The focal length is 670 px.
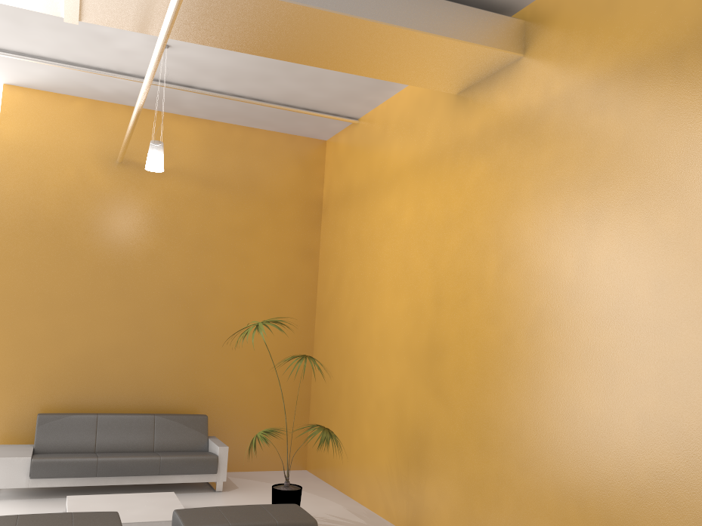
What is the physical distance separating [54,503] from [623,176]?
5.97 metres

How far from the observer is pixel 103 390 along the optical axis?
7966 millimetres

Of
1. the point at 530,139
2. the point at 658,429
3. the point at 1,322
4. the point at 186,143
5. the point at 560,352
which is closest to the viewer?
the point at 658,429

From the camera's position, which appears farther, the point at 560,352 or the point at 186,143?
the point at 186,143

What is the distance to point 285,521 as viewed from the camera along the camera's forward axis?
4.99m

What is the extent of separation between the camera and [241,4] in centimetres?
461

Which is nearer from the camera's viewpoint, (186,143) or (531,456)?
(531,456)

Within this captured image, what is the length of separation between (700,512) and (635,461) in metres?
0.47

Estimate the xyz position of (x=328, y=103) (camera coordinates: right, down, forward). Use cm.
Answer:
(-27, -186, 786)

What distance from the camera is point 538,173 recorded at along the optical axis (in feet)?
16.4

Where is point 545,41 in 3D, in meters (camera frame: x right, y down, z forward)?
(1.47, -1.67, 5.08)

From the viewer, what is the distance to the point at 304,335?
29.6 ft

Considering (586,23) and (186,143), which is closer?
(586,23)

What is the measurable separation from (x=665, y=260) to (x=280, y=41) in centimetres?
318

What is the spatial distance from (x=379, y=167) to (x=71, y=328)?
4080 millimetres

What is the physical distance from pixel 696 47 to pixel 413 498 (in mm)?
4400

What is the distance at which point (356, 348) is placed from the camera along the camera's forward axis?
25.4 ft

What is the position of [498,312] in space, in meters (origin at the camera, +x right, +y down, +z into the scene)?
(1.16, 0.39, 5.30)

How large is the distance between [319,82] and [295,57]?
1.75m

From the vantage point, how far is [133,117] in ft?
20.9

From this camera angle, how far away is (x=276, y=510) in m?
5.24

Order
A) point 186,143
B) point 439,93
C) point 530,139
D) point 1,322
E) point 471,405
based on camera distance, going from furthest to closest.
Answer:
point 186,143
point 1,322
point 439,93
point 471,405
point 530,139

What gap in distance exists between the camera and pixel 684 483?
3.60 metres
